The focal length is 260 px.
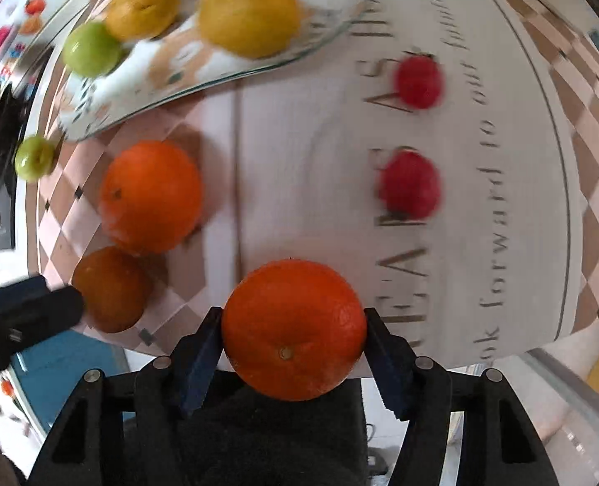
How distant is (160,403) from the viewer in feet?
0.177

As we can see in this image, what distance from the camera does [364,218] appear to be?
12.8cm

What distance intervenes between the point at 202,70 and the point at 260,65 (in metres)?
0.049

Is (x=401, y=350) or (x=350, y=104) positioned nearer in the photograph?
(x=401, y=350)

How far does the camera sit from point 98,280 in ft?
0.355

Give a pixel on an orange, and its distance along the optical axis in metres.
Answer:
(294, 329), 0.086 metres

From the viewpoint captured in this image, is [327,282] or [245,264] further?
[245,264]

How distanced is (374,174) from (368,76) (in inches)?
2.42

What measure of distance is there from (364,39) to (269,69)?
0.074 metres

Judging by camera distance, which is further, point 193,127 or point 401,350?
point 193,127

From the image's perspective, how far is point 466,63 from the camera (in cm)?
10.9

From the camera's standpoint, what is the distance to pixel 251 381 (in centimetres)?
9.1

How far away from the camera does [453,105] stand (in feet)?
0.376

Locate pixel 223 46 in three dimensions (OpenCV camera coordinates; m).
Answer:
(-0.037, -0.098, 0.095)

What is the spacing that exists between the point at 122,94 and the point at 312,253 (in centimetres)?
19.4

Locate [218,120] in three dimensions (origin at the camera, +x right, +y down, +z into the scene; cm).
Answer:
(-4.9, -7.6, 13.9)

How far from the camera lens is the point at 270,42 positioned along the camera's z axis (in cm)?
9.7

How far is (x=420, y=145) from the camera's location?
0.395 ft
